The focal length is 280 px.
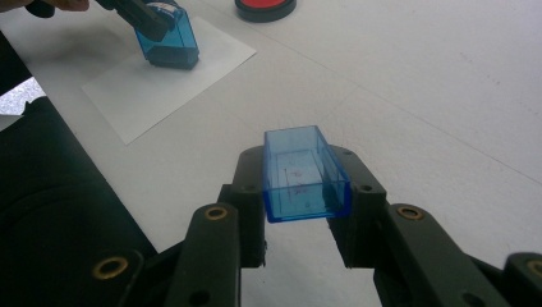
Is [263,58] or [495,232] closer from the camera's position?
[495,232]

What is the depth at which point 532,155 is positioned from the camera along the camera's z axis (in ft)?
0.605

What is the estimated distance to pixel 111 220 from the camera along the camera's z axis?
20.1 cm

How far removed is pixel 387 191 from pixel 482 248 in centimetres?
5.9

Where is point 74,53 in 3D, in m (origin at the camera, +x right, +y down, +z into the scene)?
(-0.219, -0.112, 0.308)

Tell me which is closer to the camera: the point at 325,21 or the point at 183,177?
the point at 183,177

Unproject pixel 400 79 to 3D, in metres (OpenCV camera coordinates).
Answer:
(0.110, -0.062, 0.234)

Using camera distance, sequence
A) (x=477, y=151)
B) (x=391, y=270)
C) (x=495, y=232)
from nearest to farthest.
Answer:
(x=391, y=270) → (x=495, y=232) → (x=477, y=151)

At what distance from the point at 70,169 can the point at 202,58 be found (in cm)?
15.4

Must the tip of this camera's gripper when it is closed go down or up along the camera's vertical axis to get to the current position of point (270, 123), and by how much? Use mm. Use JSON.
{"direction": "up", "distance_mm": 30}

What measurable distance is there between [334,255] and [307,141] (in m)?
0.088

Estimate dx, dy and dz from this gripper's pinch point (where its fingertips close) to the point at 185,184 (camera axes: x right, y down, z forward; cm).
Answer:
(-7.1, 1.7, 9.2)

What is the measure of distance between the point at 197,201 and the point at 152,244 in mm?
40

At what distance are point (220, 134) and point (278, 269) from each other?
4.41 inches

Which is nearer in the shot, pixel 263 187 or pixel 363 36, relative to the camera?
pixel 263 187

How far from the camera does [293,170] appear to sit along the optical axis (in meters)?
0.088

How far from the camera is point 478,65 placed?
232 mm

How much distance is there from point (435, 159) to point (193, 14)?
0.960 ft

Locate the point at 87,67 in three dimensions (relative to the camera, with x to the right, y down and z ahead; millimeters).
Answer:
(-194, -91, 292)

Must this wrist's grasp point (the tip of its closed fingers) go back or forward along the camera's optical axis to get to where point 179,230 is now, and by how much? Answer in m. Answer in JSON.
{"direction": "forward", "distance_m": 0.074}

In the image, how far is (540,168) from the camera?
180 millimetres

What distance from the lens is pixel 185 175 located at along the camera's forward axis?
208mm

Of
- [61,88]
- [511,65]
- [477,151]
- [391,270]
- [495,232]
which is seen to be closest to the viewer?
[391,270]

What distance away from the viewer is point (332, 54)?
26.0 cm

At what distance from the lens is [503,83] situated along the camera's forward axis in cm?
21.9

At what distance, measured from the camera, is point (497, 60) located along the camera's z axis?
9.14 inches

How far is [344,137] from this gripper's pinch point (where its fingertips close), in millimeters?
110
